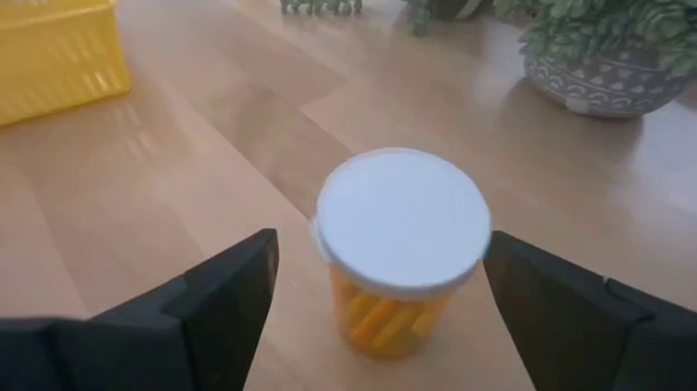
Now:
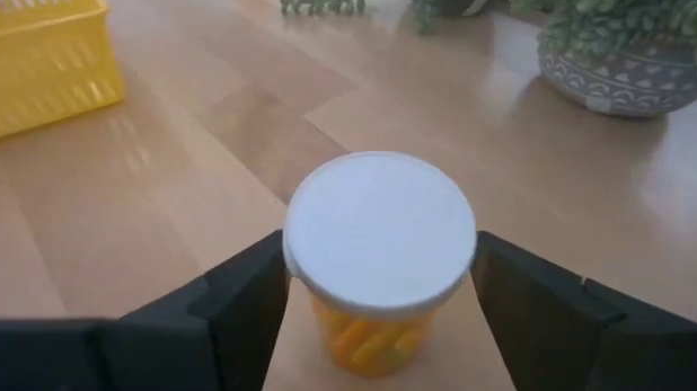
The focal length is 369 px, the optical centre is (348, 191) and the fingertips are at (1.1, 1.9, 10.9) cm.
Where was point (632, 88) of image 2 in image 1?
[606, 90]
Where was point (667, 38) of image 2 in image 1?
[636, 44]
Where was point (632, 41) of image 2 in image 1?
[603, 45]
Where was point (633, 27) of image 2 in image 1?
[603, 33]
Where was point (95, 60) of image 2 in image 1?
[102, 52]
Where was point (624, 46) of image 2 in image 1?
[597, 51]
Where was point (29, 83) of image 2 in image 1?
[38, 73]
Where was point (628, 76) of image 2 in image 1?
[603, 78]
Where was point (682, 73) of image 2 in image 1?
[652, 77]
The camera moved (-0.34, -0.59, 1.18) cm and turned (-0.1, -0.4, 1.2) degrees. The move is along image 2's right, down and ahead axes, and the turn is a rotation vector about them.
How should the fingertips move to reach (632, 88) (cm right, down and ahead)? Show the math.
In image 1: (606, 90)
Lens distortion: small
Corrected for the turn = (606, 90) rotated by (0.1, 0.4, -1.2) degrees = (608, 83)
Disparity in x = 608 - 632 = -24 px
Pixels from centre = 608 - 348 = 260 px
Depth = (focal length * move right - pixels from centre * move ahead) / disparity = (369 * (-0.34) - 260 * 1.18) / (-24) = (-125.46 - 306.8) / (-24) = -432.26 / (-24) = 18.0 cm
Right of the camera: about 14.0 cm
Down from the camera: about -5.1 cm
Offset = (right, down, depth) - fingertips = (14.0, -5.1, 18.0) - (1.1, 1.9, 10.9) = (12.9, -7.0, 7.1) cm
Between the fingers? no
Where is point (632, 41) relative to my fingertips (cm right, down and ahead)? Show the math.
In image 1: (603, 45)
Lens distortion: small
Corrected for the turn = (603, 45) rotated by (0.1, 0.4, -1.2) degrees = (604, 38)
Disparity in x = 604 - 632 = -28 px
Pixels from centre = 604 - 348 = 256 px
Depth = (focal length * move right - pixels from centre * move ahead) / disparity = (369 * (-0.34) - 256 * 1.18) / (-28) = (-125.46 - 302.08) / (-28) = -427.54 / (-28) = 15.3 cm
Right of the camera: about 11.9 cm
Down from the camera: about -6.3 cm
Offset = (right, down, depth) - fingertips = (11.9, -6.3, 15.3) - (1.1, 1.9, 10.9) = (10.8, -8.2, 4.4) cm
Between the fingers? no
